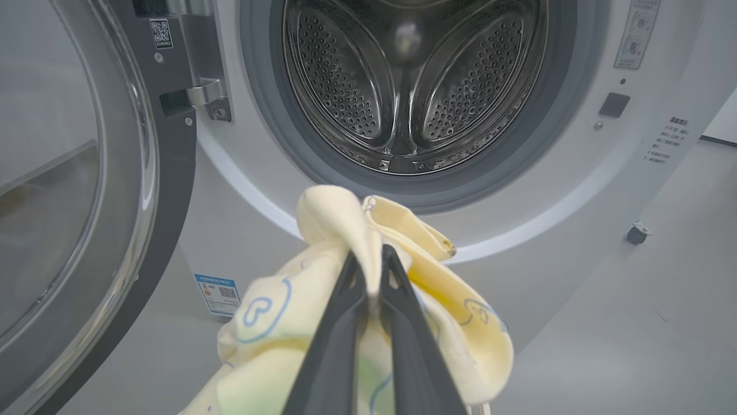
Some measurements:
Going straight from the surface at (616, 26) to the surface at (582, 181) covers 14.4 centimetres.
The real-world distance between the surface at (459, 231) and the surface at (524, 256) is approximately 9.1 centimetres.
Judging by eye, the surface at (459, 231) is 35.5 centimetres from the camera.
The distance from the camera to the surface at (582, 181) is 29.3 centimetres.
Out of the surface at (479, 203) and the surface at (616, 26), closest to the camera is the surface at (616, 26).
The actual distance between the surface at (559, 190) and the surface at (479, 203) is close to 8.4 centimetres.
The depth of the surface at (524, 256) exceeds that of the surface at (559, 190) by 5.1 centimetres.
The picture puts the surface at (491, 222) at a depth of 34.2 centimetres.
